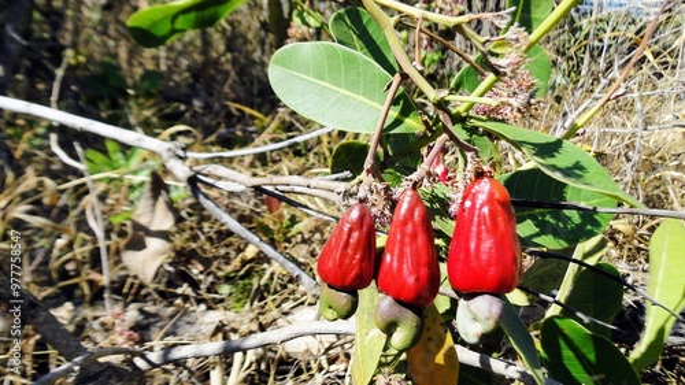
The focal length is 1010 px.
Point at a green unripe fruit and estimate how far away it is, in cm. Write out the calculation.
Location: (399, 322)
Edges: (380, 299), (415, 343)
Size in the image = √((415 − 380)² + (343 − 299)²) = 56 px
Real size ≈ 3.2 cm
Distance from the camera = focal length × real size / size in the image = 1010 × 3.2 / 56 = 57.7 cm
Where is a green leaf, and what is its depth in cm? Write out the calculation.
Location: (561, 159)
Edges: (471, 121), (641, 204)
Size in the image = √((641 − 471)² + (204 − 121)²) = 189 px
Real size ≈ 10.8 cm
Distance from the camera = focal length × real size / size in the image = 1010 × 10.8 / 189 = 57.7 cm
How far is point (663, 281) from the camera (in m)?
0.82
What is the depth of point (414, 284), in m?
0.56
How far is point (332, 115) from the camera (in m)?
0.65
